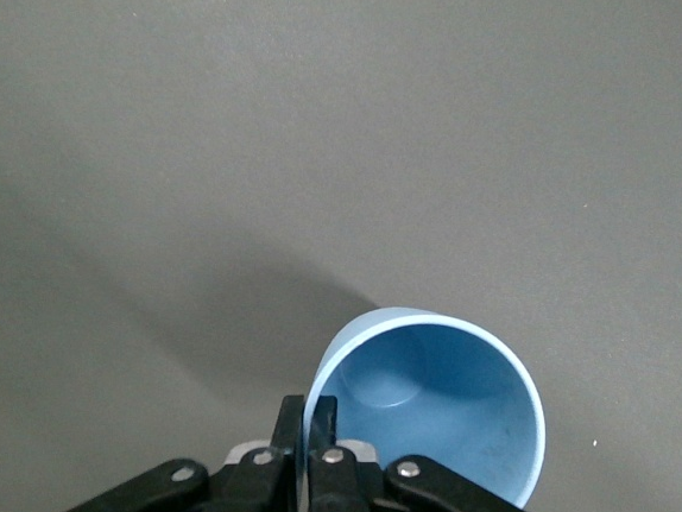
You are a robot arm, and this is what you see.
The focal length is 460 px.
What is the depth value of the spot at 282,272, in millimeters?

264 mm

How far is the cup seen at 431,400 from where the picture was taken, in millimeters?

220 mm

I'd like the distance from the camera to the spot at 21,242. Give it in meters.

0.254 m

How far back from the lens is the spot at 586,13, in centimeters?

27.1 cm

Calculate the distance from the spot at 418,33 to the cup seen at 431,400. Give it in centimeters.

20.2 cm

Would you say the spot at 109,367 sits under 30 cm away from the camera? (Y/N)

Y

